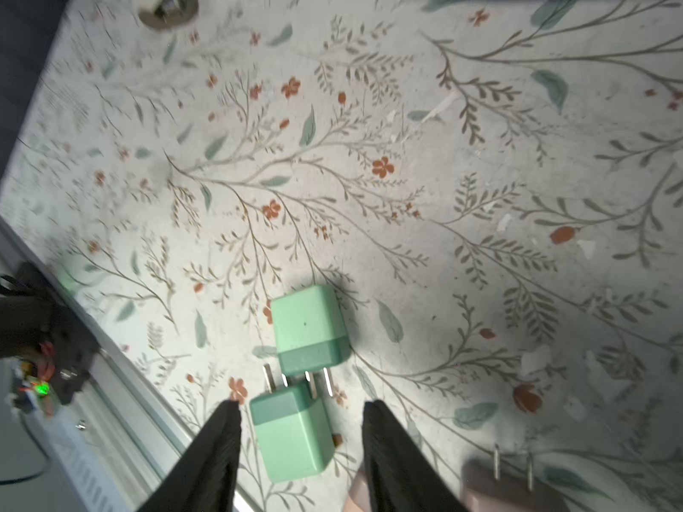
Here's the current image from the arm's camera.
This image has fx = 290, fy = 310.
### In the left-right direction, how far is the mint green plug seen at (293, 431) from the fingers? Tell me briefly.
Probably 0.9 centimeters left.

### how far do I still have to push forward to be even with the mint green plug seen at (293, 431)
Tell me briefly.
4.5 centimeters more.

